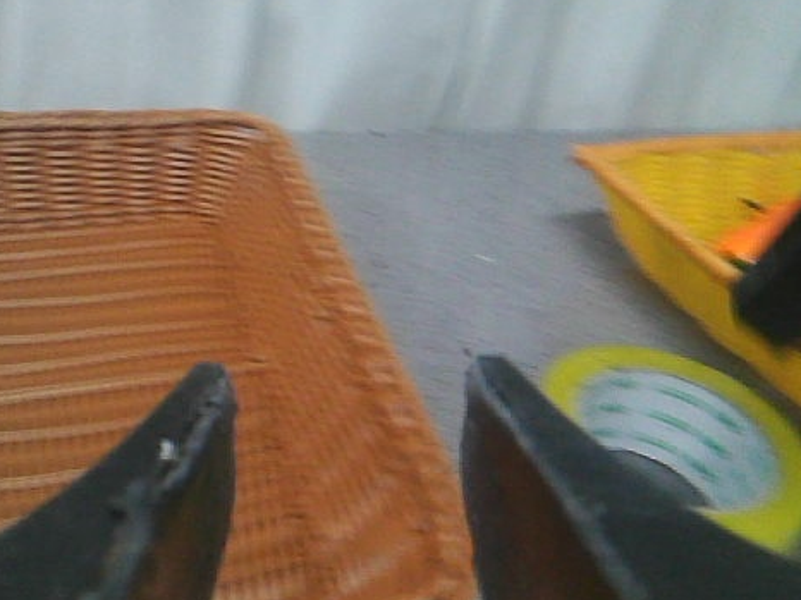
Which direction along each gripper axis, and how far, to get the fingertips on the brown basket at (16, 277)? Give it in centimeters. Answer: 16.3 centimeters to the left, then 10.6 centimeters down, then 29.7 centimeters forward.
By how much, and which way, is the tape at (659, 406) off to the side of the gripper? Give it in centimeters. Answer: 14.5 centimeters to the right.
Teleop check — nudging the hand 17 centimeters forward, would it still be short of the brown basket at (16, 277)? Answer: Yes.
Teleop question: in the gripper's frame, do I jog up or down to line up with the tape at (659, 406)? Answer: Down.
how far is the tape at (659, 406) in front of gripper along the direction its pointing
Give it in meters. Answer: About 0.234 meters.
